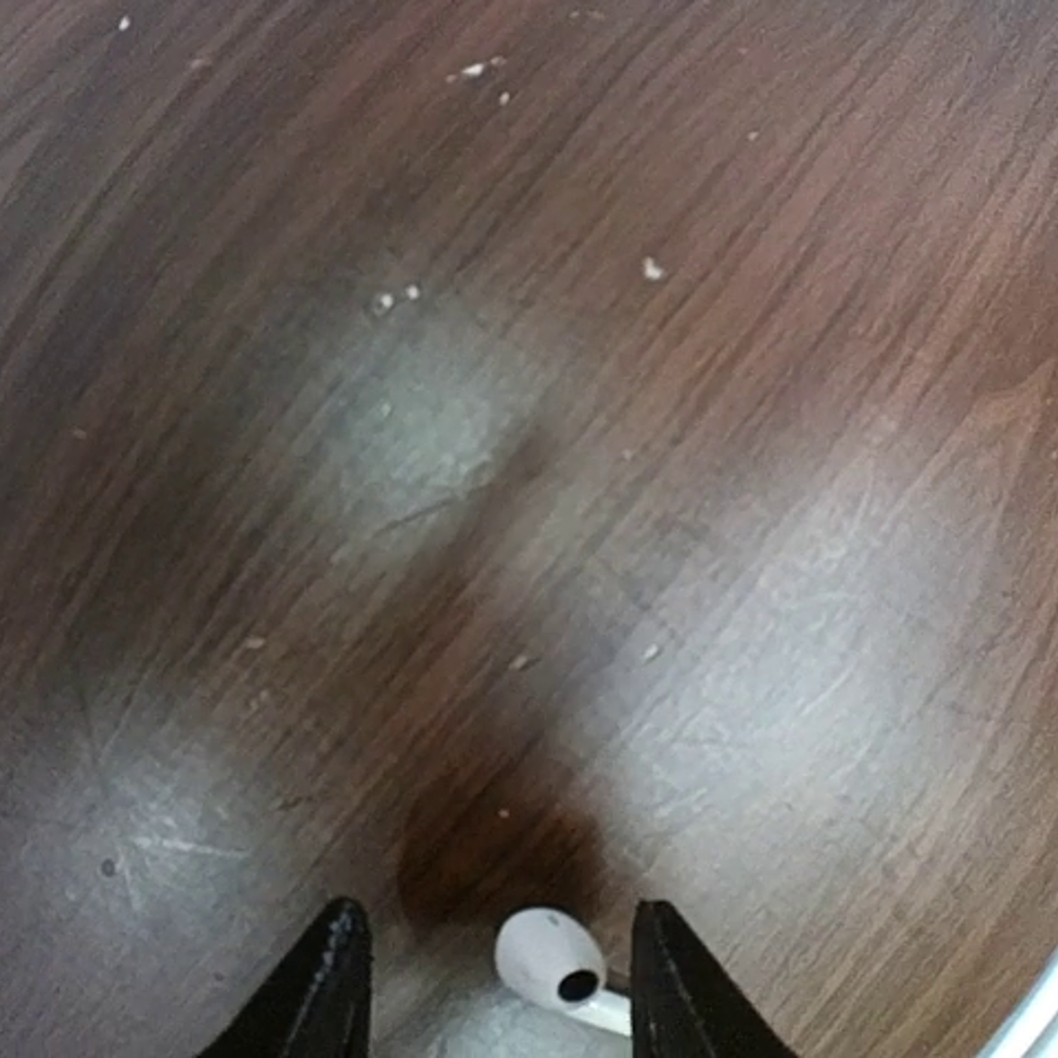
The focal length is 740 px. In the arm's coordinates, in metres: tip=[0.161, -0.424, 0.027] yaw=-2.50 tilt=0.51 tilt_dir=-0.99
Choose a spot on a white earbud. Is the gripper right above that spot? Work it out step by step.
White earbud: at (549, 959)
Where the gripper would land: (498, 894)
Gap right in the picture ≈ 0.008 m
Gap up in the picture ≈ -0.008 m
Picture right, in the arm's axes = (cos(yaw), sin(yaw)) = (cos(-2.50), sin(-2.50)) = (-0.801, -0.598)
Picture up, in the arm's axes = (-sin(yaw), cos(yaw)) = (0.598, -0.801)
Move = gap right · picture right + gap up · picture up = 0.008 · (-0.801, -0.598) + (-0.008) · (0.598, -0.801) = (-0.011, 0.002) m
New position = tip + move = (0.161, -0.424) + (-0.011, 0.002) = (0.150, -0.422) m
Length of the move = √((-0.011)² + 0.002²) = 0.011 m
Lined up (within 0.02 m)? 0.011 < 0.02, so yes
